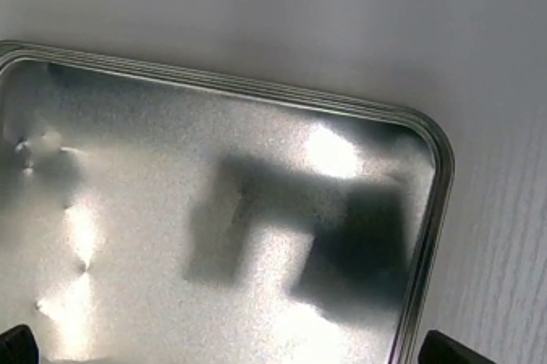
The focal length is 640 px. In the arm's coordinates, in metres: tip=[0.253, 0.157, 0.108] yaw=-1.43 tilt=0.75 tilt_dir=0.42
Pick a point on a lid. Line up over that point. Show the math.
Lid: at (204, 288)
Going straight down, the gripper lands at: (291, 278)
Offset right in the image: about -0.034 m
Offset up in the image: about -0.006 m
Image right, in the arm's axes = (cos(yaw), sin(yaw)) = (cos(-1.43), sin(-1.43)) = (0.140, -0.990)
Image up, in the arm's axes = (-sin(yaw), cos(yaw)) = (0.990, 0.140)
Move = offset right * image right + offset up * image up = -0.034 * (0.140, -0.990) + (-0.006) * (0.990, 0.140) = (-0.011, 0.033) m
Target = tip + move = (0.253, 0.157) + (-0.011, 0.033) = (0.242, 0.190) m
Length of the move = sqrt((-0.011)^2 + 0.033^2) = 0.035 m
Already lined up (within 0.02 m)? 0.035 >= 0.02, so no
